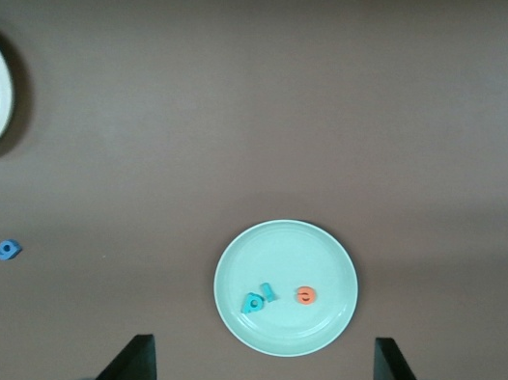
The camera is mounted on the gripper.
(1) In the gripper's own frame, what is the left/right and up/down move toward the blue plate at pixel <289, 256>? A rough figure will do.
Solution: 1 cm to the right / 5 cm down
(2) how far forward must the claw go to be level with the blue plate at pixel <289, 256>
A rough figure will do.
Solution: approx. 36 cm
